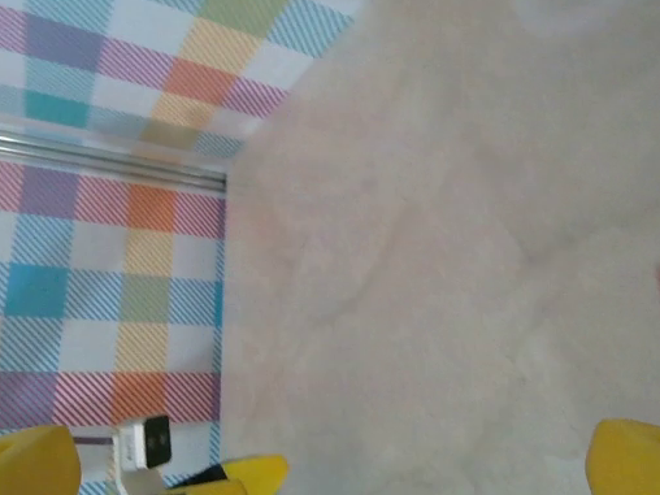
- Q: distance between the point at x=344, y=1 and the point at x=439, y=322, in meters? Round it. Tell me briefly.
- As the crow flies, the point at x=344, y=1 to the point at x=439, y=322 is 0.38 meters.
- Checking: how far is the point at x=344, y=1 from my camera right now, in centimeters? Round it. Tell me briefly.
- The z-distance from the camera to the point at x=344, y=1 is 58 centimeters.
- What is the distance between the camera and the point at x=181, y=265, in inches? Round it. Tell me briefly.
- From the viewpoint of this photo, the point at x=181, y=265 is 38 inches away.
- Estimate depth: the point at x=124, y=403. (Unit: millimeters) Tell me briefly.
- The estimated depth of the point at x=124, y=403 from the camera is 854 millimeters.
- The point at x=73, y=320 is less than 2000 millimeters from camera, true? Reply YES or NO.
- YES
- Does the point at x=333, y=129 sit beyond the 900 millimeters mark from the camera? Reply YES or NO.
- NO
